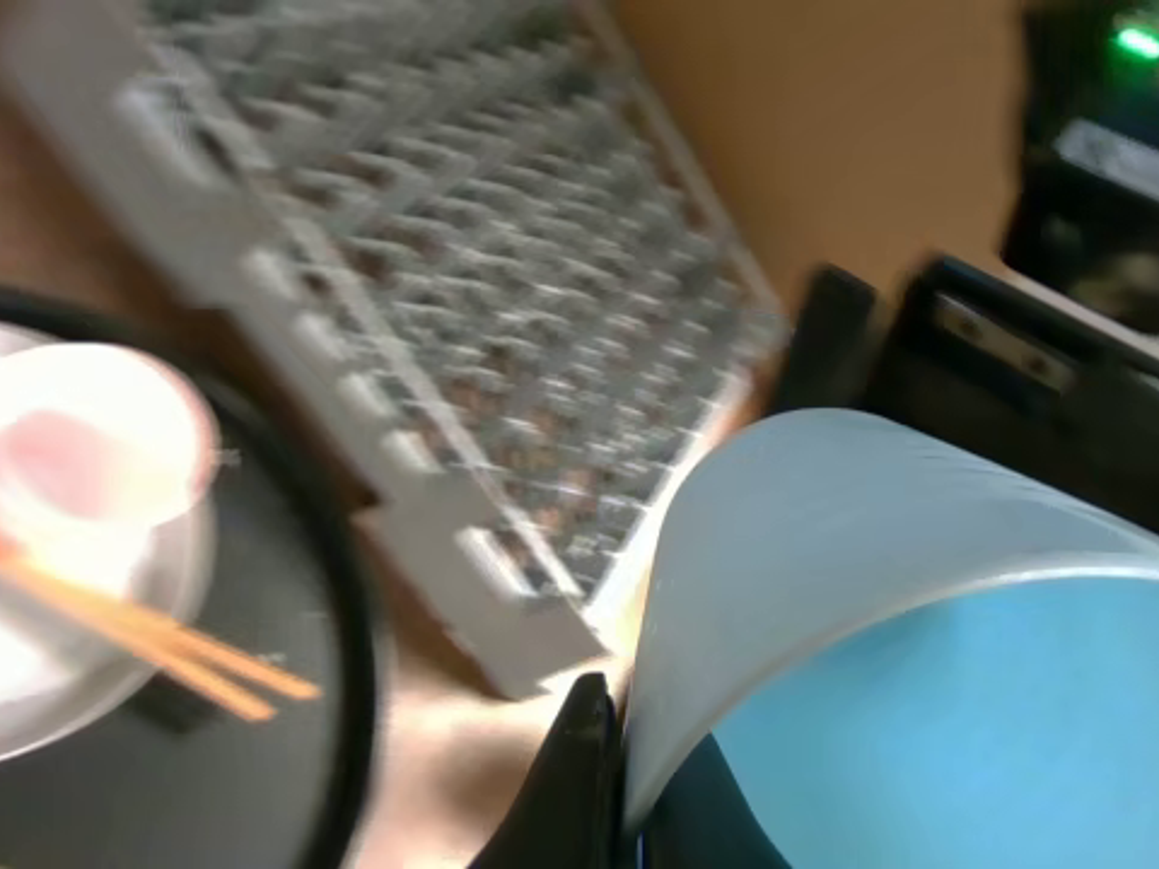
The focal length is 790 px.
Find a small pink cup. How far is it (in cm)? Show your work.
Position in the image: (90, 426)
Opposite edges: (25, 552), (137, 352)
Size in the image = √((137 - 25)² + (552 - 352)²) = 229 px
Actual size ≈ 9.9 cm
Distance = focal length × actual size / size in the image = 790 × 9.9 / 229 = 34.2 cm
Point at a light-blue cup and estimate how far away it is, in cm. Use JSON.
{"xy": [1012, 691], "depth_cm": 11.4}
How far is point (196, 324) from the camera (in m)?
0.444
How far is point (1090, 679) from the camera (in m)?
0.105
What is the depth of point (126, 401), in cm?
32.9
